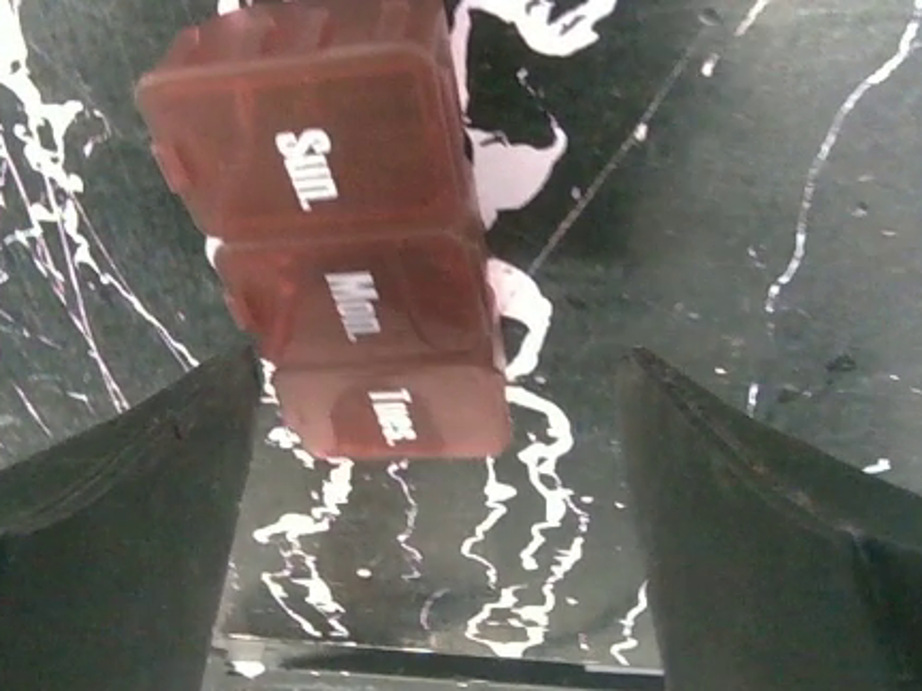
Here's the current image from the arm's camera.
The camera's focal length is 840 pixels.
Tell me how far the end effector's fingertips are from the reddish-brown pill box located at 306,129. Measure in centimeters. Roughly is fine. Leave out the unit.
6
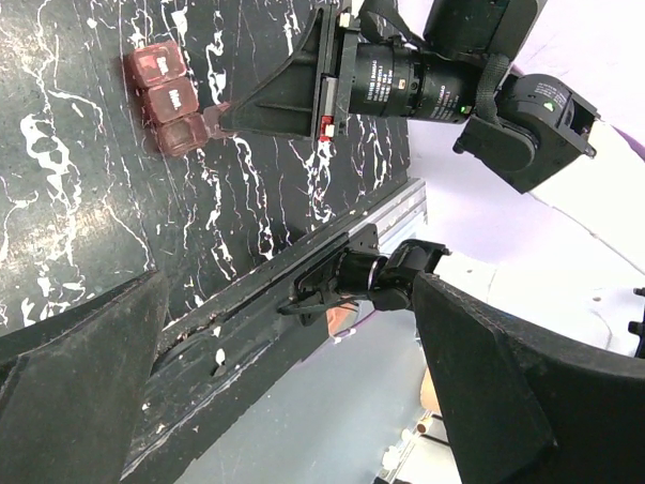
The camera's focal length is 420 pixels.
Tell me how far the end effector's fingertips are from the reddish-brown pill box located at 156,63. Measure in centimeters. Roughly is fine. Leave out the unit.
25
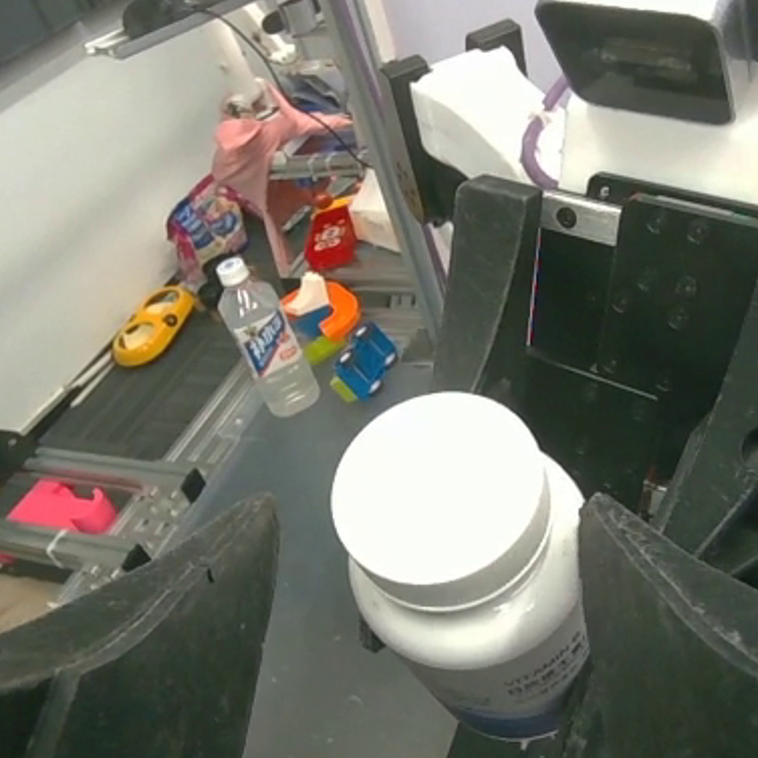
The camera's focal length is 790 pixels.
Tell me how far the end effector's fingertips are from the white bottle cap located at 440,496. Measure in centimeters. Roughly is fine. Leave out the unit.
1
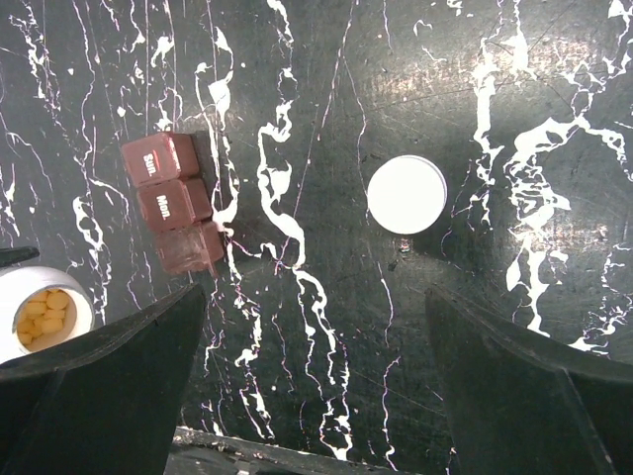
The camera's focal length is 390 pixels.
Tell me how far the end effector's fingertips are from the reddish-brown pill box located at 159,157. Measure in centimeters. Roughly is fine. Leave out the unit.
14
